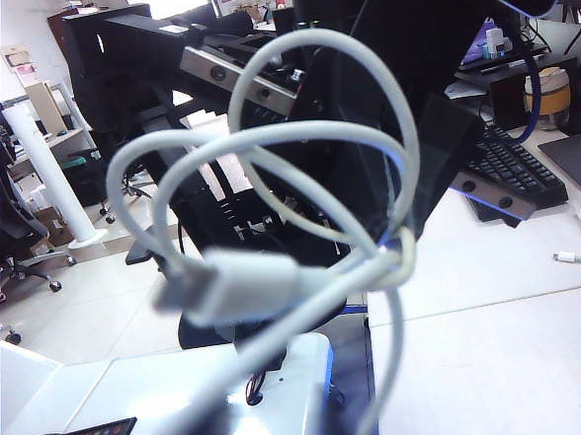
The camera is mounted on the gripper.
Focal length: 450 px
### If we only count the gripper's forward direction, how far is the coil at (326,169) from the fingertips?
10.5cm

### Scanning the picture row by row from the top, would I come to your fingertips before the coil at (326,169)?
no

